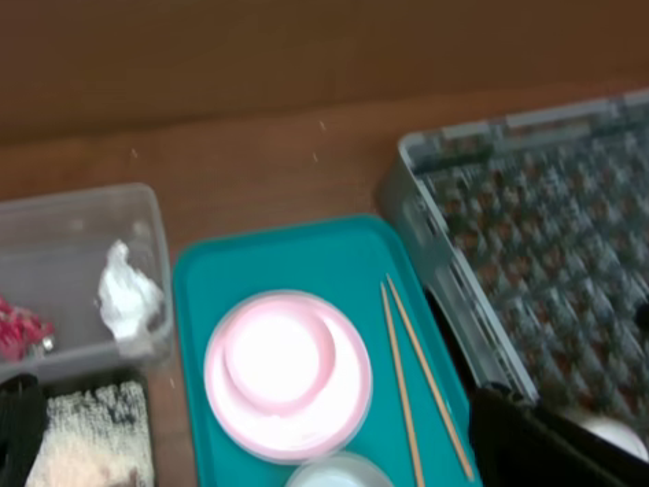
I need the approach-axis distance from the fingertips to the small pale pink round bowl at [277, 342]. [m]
approx. 0.343 meters
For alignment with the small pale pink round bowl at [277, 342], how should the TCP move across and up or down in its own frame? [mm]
21 millimeters to the right and 261 millimeters down
